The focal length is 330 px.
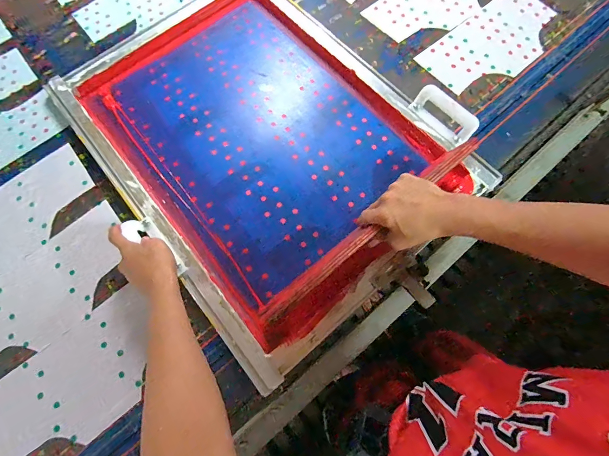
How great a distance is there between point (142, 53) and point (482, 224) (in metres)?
0.766

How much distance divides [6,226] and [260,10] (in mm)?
689

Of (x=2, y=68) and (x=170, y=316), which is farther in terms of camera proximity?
(x=2, y=68)

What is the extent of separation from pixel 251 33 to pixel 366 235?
1.855 feet

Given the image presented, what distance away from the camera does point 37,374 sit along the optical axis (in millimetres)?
532

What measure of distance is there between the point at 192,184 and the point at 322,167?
25.0 centimetres

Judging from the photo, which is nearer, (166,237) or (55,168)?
(166,237)

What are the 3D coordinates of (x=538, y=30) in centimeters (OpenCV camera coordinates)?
(49.9, -42.2, 68.2)

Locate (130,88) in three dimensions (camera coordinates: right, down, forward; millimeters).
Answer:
(-376, -303, 694)

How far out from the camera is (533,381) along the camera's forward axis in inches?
12.56

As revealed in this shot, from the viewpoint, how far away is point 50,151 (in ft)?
2.185

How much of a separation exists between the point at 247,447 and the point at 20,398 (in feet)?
1.188

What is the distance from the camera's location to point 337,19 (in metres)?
0.728

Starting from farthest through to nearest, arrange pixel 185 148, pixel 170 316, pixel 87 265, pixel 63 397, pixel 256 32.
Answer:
1. pixel 256 32
2. pixel 185 148
3. pixel 87 265
4. pixel 63 397
5. pixel 170 316

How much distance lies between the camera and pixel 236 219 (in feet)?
1.976

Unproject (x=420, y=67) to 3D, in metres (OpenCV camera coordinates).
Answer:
(0.245, -0.339, 0.678)

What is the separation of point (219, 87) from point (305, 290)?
1.609 feet

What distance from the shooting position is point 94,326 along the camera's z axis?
1.797 ft

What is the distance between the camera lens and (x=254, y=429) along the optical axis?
54.3 centimetres

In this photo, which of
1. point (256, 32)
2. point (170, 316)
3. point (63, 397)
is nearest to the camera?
point (170, 316)

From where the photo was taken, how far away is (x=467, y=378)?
42.2 cm

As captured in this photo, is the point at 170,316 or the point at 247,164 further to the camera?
the point at 247,164

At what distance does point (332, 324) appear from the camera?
0.525 metres
